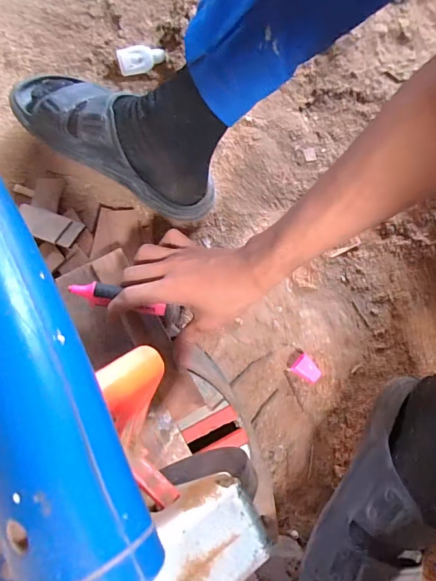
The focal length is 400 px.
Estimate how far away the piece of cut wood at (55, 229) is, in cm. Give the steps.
Edge pixels: (19, 207), (82, 230)
True size ≈ 8.2 cm
Size in pixels = sqrt((82 - 19)^2 + (230 - 207)^2) = 67 px
Distance from the camera = focal length * true size / size in pixels = 400 * 8.2 / 67 = 49.0 cm
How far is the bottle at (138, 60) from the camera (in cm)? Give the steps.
Edge pixels: (118, 63), (166, 55)
True size ≈ 6.9 cm
Size in pixels = sqrt((166 - 118)^2 + (63 - 55)^2) = 49 px
Distance from the camera = focal length * true size / size in pixels = 400 * 6.9 / 49 = 56.3 cm
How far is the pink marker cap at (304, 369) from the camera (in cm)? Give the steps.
Edge pixels: (295, 360), (319, 379)
True size ≈ 3.7 cm
Size in pixels = sqrt((319 - 295)^2 + (379 - 360)^2) = 31 px
Distance from the camera = focal length * true size / size in pixels = 400 * 3.7 / 31 = 47.7 cm
